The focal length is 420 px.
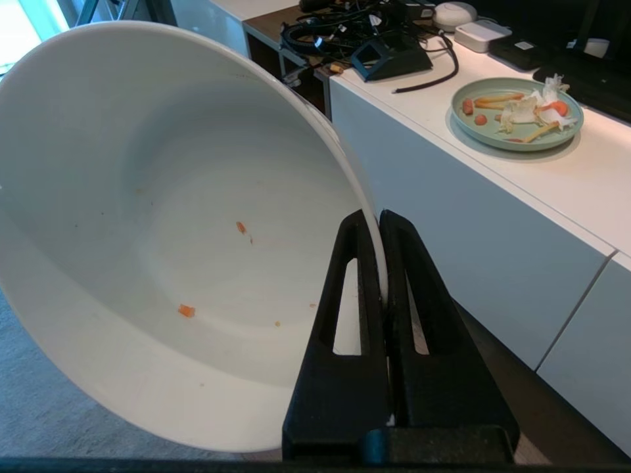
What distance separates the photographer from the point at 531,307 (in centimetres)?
62.0

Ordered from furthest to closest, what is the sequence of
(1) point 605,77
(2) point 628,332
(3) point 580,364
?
(1) point 605,77 → (3) point 580,364 → (2) point 628,332

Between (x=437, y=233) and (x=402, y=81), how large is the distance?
0.285 metres

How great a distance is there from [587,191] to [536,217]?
0.083 meters

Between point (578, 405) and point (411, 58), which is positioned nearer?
point (578, 405)

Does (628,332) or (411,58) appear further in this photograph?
(411,58)

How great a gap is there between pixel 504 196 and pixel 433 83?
294 mm

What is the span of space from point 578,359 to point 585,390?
6.1cm

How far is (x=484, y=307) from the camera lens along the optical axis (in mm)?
726

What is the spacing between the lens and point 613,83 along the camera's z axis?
0.672 meters

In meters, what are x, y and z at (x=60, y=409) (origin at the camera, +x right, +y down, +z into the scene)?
(-0.482, 0.328, 0.831)

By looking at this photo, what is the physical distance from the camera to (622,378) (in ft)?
1.740

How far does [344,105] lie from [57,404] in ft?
2.596

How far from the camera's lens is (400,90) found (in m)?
0.746

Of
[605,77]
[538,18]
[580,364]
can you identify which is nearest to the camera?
[580,364]

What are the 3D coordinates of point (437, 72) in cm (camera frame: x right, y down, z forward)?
(22.9, -30.8, 78.2)

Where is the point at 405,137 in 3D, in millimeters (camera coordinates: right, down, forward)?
(149, -164, 695)

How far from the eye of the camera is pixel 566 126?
24.31 inches

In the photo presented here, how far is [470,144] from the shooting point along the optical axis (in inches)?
24.77

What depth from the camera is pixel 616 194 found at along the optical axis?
533mm

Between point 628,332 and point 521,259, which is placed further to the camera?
point 521,259

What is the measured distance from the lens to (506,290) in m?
0.651

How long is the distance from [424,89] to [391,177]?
165 mm
